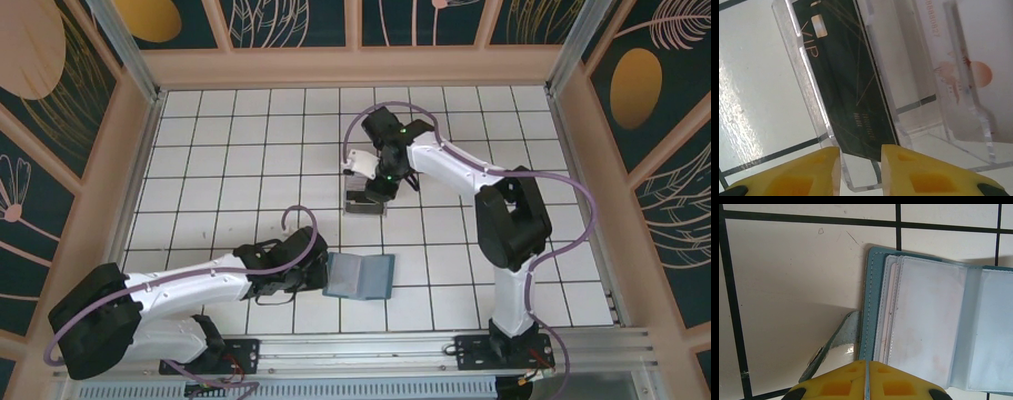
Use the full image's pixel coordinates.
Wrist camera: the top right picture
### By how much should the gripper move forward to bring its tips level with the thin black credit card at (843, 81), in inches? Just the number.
1.6

